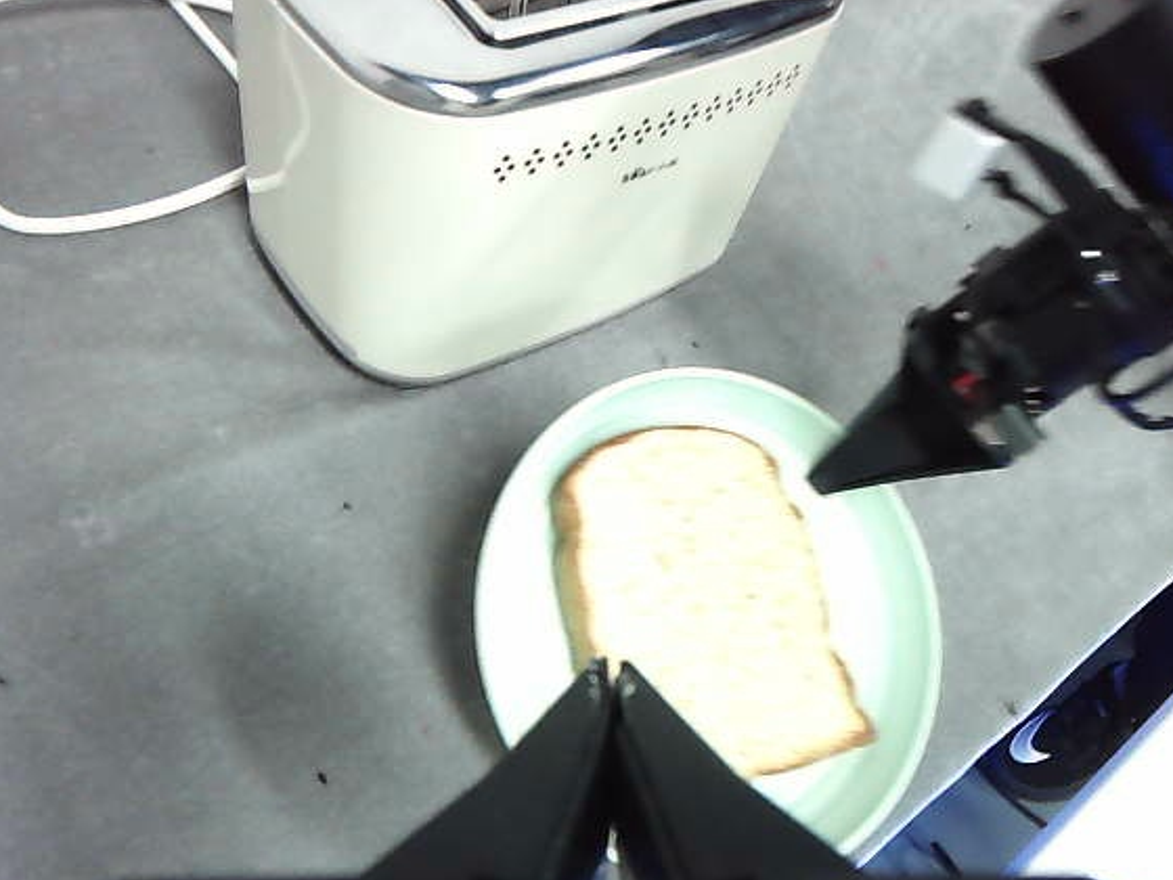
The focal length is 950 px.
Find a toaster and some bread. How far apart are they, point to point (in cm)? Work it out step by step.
Toaster: at (514, 185), depth ≈ 36.8 cm
Bread: at (700, 585), depth ≈ 40.4 cm
Gap across the image ≈ 17.5 cm
Depth gap = 40.4 - 36.8 = 3.6 cm
Straight-line distance = √(gap across the image² + depth gap²) = √(17.5² + 3.6²) = 17.9 cm
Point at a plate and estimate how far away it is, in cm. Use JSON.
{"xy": [507, 627], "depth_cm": 38.7}
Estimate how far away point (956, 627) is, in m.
0.477
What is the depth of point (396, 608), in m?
0.414
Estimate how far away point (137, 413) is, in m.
0.432
